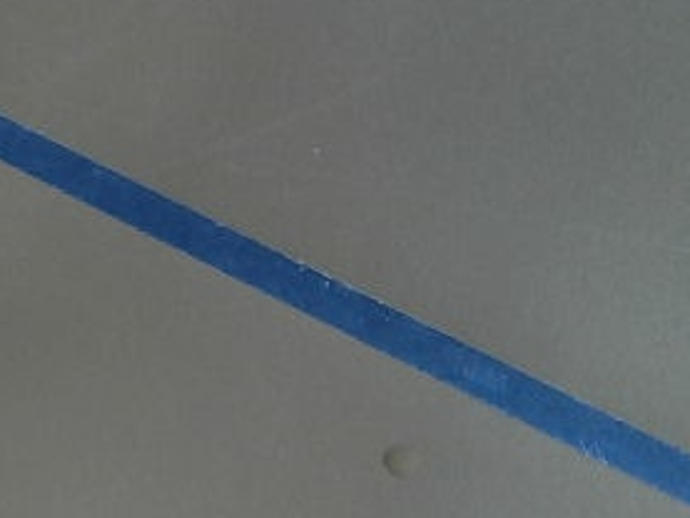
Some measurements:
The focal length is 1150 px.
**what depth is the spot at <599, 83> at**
26.3 centimeters

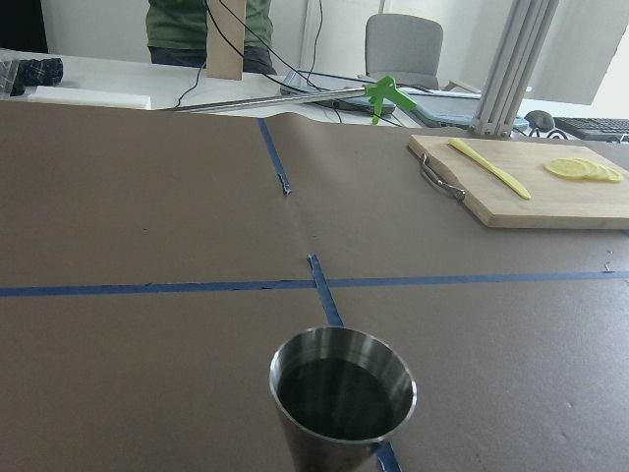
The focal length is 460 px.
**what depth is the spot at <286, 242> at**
42.2 centimeters

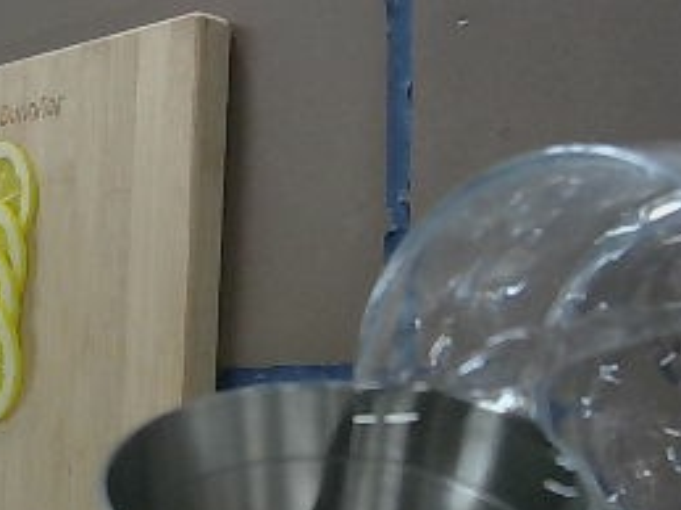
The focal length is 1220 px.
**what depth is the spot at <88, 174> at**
50.4 centimeters

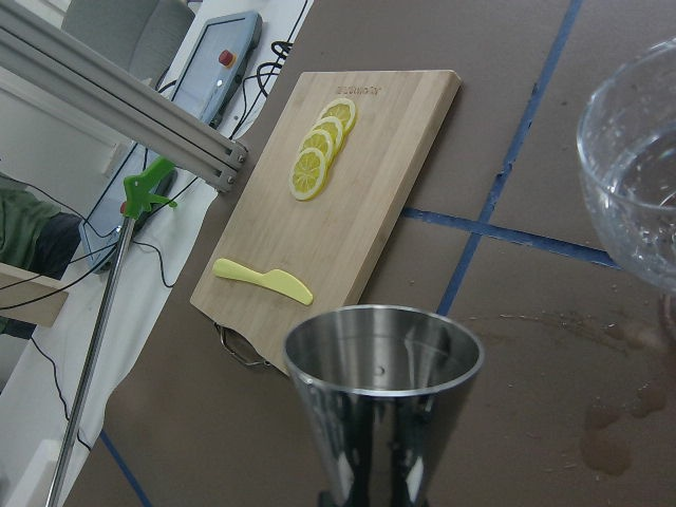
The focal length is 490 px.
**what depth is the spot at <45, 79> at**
50.0 centimeters

